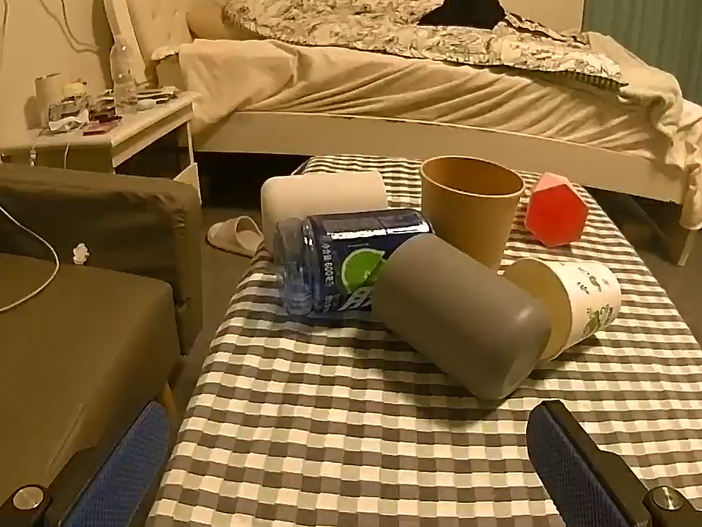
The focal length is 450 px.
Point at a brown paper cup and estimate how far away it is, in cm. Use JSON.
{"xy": [470, 207], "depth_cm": 31.7}
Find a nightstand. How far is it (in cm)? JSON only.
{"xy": [106, 139], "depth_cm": 85.4}
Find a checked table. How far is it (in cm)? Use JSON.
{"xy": [363, 472], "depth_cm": 22.2}
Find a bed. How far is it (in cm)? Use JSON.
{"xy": [437, 80], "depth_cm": 122.5}
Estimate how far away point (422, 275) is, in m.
0.270
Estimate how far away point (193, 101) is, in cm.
120.4
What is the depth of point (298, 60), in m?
1.269
